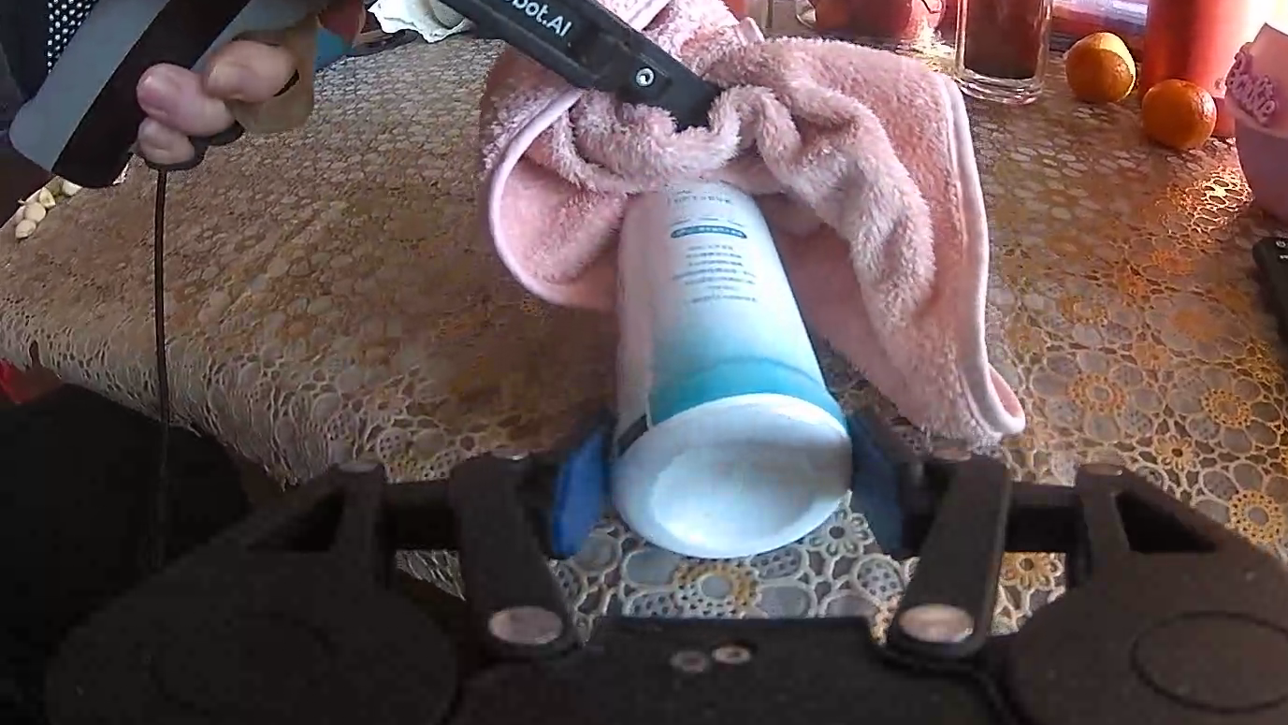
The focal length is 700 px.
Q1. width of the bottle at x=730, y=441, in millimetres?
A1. Probably around 42 mm.

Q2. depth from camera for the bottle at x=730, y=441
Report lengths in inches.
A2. It's roughly 4.9 in from the lens.

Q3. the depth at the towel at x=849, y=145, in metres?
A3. Somewhere near 0.184 m.

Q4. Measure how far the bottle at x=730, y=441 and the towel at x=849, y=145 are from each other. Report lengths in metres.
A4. approx 0.094 m

